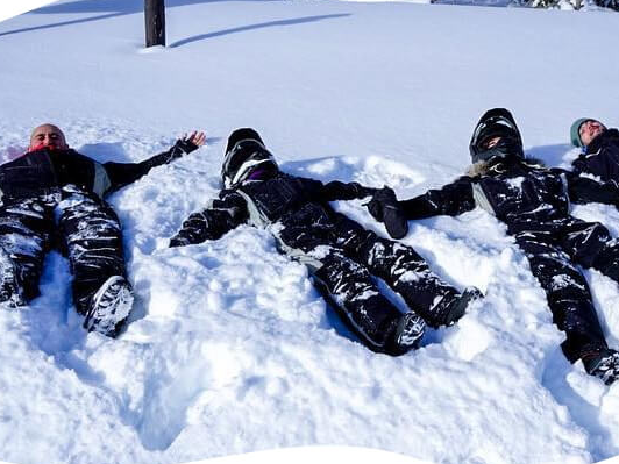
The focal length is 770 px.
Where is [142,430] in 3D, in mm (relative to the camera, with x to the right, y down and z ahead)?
(-613, 735, 2885)

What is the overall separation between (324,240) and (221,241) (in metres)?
0.54

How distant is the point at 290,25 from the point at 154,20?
6.68 feet

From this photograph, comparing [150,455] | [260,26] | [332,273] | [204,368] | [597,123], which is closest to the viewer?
[150,455]

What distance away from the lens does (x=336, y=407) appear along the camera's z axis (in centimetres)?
279

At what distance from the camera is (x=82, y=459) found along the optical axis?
8.44 feet

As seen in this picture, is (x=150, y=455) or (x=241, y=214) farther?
(x=241, y=214)

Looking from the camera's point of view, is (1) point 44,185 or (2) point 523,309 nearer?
(2) point 523,309

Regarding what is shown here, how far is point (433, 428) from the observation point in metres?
2.66

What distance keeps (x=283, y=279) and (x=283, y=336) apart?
1.87 feet

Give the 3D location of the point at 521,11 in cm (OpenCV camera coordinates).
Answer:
(315, -328, 1119)

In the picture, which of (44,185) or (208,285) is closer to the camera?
(208,285)

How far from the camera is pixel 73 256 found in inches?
156

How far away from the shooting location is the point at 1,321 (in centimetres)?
336

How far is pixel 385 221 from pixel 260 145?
983mm

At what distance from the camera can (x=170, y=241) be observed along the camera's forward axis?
13.5ft

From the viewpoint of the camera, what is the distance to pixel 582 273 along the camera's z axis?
12.6 feet

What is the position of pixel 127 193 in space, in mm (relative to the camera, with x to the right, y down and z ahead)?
(-1094, -232, 4724)

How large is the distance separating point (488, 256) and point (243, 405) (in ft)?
5.53

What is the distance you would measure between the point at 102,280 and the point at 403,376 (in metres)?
1.63

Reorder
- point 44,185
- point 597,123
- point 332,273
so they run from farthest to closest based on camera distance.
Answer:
1. point 597,123
2. point 44,185
3. point 332,273

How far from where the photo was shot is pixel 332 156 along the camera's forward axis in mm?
5278

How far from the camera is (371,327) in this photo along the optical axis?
340 cm
